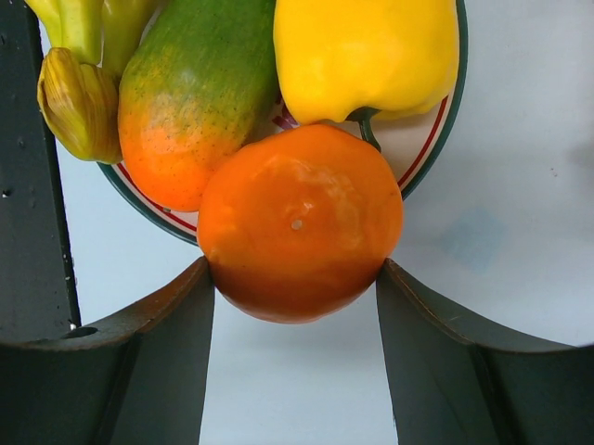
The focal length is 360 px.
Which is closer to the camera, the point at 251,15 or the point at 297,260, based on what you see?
the point at 297,260

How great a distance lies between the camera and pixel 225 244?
0.414 feet

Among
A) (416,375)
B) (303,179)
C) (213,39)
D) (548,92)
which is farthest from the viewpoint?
(548,92)

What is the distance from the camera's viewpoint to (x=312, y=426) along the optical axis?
223 mm

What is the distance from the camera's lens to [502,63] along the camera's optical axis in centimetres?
19.2

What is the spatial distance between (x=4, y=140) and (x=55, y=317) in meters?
0.109

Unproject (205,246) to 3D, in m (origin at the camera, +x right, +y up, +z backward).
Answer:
(-0.035, -0.008, -0.132)

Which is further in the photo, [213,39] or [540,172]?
[540,172]

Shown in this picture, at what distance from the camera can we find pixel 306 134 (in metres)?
0.130

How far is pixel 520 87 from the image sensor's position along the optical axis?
0.632 ft

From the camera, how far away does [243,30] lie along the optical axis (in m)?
0.146

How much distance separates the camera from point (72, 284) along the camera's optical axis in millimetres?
220

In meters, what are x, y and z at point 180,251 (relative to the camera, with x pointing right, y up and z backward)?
(-0.071, -0.016, -0.214)

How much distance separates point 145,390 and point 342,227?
7.4 cm

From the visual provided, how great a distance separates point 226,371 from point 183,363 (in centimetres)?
13.5

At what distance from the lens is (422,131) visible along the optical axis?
0.589ft

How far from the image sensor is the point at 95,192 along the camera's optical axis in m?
0.213

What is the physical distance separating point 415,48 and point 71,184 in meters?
0.200

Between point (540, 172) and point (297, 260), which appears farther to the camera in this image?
point (540, 172)

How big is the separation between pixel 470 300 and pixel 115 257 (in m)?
0.211

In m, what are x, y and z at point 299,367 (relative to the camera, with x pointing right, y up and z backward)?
(-0.001, -0.086, -0.219)

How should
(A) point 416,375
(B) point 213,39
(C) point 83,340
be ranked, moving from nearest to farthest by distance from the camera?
(C) point 83,340 < (A) point 416,375 < (B) point 213,39

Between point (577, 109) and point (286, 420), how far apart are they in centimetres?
24.4
